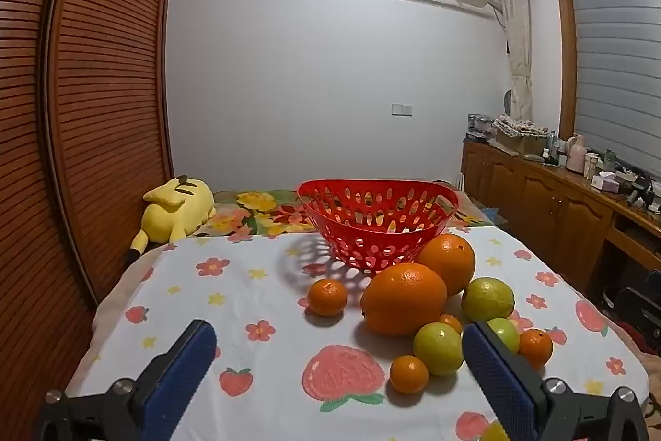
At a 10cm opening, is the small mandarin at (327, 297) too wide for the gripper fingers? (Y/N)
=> N.
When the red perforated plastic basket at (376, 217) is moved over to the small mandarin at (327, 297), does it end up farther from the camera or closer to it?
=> closer
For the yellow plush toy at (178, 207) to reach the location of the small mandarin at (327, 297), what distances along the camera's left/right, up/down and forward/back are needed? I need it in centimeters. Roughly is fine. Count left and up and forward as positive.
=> -57, -17, -62
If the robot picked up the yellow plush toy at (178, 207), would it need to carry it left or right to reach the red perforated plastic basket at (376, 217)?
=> right
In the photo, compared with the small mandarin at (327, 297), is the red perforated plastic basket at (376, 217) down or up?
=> up
